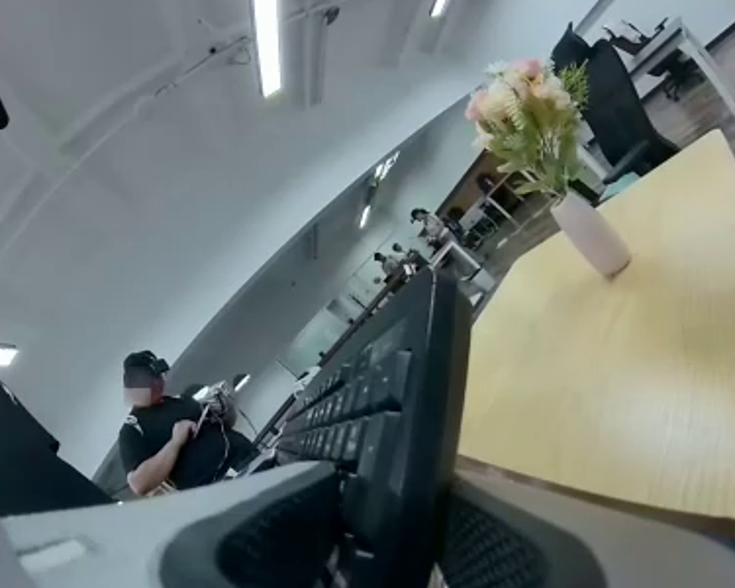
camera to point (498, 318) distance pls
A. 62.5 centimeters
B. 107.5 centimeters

A

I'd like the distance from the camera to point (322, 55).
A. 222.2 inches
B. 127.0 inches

B

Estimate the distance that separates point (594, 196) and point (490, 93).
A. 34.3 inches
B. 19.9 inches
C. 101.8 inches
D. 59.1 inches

D

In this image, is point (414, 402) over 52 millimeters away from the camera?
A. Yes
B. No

A

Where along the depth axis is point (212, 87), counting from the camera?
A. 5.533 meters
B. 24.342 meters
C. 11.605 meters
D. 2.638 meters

D

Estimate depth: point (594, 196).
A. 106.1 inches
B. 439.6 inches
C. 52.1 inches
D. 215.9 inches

C

